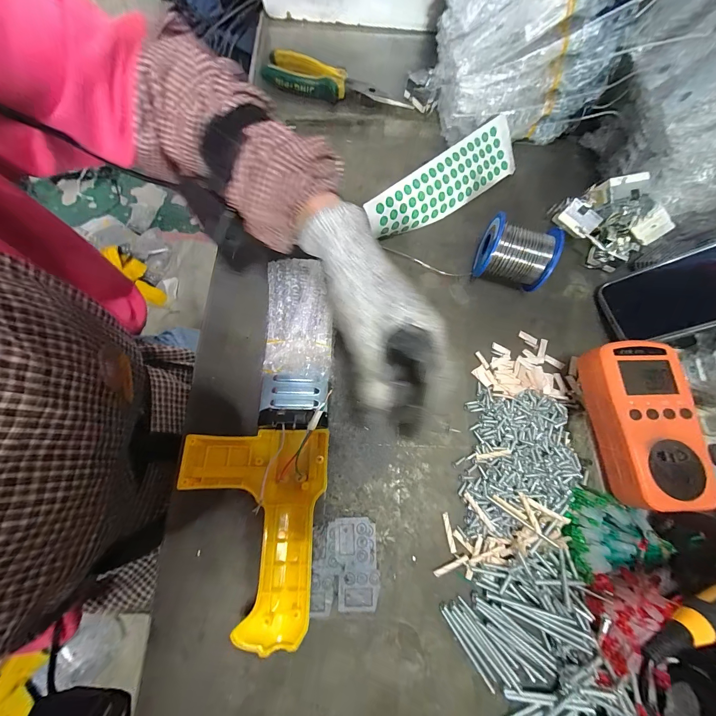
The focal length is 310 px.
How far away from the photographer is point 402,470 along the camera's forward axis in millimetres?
285

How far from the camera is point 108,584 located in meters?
0.37

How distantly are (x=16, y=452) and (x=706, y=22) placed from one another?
62.7 centimetres

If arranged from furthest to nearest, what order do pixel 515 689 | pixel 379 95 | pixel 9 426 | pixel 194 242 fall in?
1. pixel 194 242
2. pixel 379 95
3. pixel 515 689
4. pixel 9 426

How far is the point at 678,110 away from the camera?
10.33 inches

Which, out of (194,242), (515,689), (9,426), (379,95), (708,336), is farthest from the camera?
(194,242)

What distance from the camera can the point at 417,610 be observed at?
0.834 feet

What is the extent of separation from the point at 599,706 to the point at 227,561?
30.5cm

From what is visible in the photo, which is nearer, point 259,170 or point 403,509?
point 259,170

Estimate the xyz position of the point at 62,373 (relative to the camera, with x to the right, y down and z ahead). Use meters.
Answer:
(-0.207, 0.011, 0.216)

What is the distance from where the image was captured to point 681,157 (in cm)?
28.0

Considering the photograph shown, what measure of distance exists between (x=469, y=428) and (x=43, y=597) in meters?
0.34

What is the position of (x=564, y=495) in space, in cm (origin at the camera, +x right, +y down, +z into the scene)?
(17.9, 12.0, 26.9)

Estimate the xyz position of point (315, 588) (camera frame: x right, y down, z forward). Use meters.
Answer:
(-0.035, 0.190, 0.255)

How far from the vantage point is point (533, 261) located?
12.03 inches

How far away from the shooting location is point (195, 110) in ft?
0.77

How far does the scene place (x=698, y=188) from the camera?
297 millimetres

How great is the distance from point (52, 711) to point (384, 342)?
365 millimetres

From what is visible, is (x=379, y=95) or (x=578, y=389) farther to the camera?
(x=379, y=95)

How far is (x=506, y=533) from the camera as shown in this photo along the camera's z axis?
0.27 meters

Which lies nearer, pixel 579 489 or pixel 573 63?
pixel 579 489

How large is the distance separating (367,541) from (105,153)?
38.7 centimetres

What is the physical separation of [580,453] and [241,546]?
308mm
